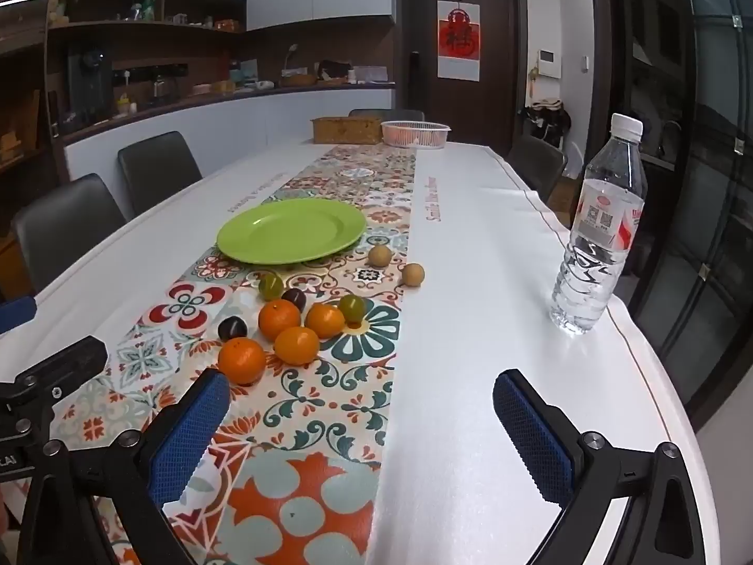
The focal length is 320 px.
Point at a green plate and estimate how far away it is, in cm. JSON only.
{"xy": [288, 232], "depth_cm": 47.5}
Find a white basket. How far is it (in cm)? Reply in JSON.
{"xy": [398, 132], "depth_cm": 107.3}
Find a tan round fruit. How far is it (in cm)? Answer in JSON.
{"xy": [413, 271], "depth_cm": 35.1}
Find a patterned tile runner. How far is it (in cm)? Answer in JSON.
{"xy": [273, 512], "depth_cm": 15.5}
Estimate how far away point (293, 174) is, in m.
0.784
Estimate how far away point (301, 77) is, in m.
1.942
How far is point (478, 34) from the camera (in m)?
1.839
